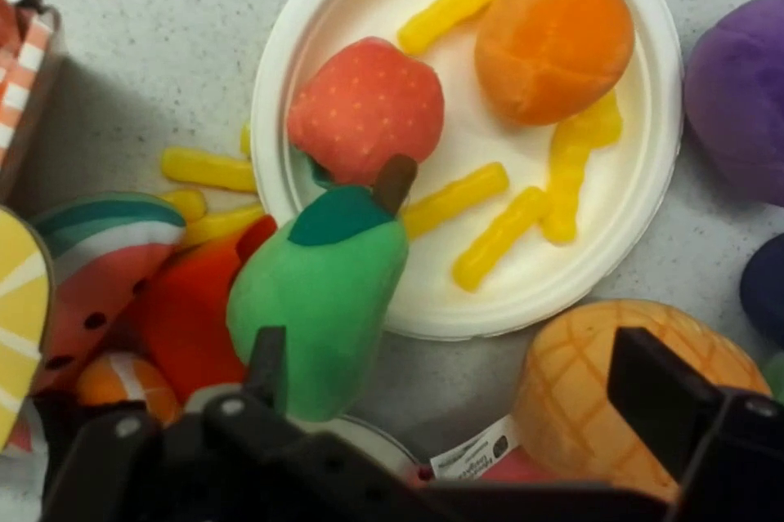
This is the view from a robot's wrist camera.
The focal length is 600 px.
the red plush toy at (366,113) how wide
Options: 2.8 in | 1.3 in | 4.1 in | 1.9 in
1.9 in
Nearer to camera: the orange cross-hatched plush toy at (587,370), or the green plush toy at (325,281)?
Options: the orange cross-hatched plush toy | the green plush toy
the green plush toy
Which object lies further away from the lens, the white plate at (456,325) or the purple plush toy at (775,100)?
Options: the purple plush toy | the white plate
the white plate
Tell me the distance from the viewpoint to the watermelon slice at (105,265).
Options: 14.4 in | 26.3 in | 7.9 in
7.9 in
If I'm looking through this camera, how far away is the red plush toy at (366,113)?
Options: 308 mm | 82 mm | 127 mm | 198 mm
198 mm
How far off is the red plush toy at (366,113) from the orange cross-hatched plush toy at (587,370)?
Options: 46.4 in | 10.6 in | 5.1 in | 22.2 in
5.1 in
